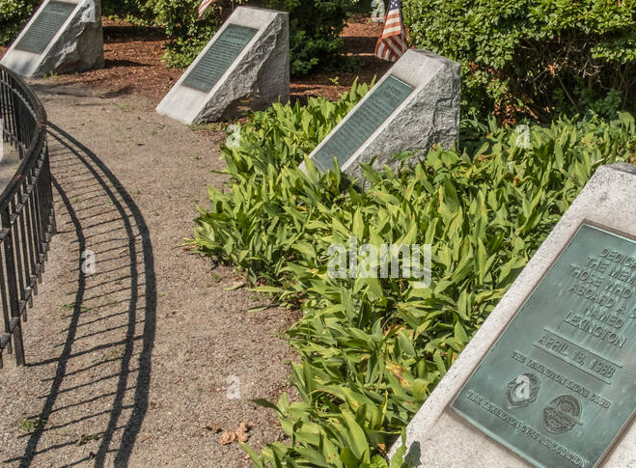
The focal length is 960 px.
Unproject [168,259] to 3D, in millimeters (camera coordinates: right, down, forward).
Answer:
(-1158, 200, 7580)

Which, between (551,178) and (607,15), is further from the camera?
(607,15)

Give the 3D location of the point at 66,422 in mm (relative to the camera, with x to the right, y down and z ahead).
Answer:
(-1385, 1039, 5340)

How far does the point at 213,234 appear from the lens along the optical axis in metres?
7.51

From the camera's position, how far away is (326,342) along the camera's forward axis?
5648mm

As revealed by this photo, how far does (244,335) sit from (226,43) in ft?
19.7

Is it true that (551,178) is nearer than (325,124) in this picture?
Yes

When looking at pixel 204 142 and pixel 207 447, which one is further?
pixel 204 142

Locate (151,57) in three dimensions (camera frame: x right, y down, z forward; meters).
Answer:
(-2.63, -2.78, 15.72)

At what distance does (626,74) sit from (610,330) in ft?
19.2

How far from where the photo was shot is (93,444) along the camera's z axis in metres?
5.11

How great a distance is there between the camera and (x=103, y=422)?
209 inches

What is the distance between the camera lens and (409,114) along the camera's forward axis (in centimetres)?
781

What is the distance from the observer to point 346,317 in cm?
557

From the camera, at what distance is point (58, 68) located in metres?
14.2

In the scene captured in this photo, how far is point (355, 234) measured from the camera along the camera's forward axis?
6.36 m

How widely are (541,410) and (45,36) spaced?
12.0 metres

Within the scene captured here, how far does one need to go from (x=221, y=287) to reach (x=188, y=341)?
2.82 feet

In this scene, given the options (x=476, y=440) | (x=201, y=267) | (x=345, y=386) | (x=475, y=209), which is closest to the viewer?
(x=476, y=440)

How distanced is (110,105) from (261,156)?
15.2 ft

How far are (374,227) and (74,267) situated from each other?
2529 millimetres

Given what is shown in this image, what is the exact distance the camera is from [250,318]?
6596mm

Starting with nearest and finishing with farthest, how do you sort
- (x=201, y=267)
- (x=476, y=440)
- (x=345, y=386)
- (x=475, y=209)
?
(x=476, y=440), (x=345, y=386), (x=475, y=209), (x=201, y=267)
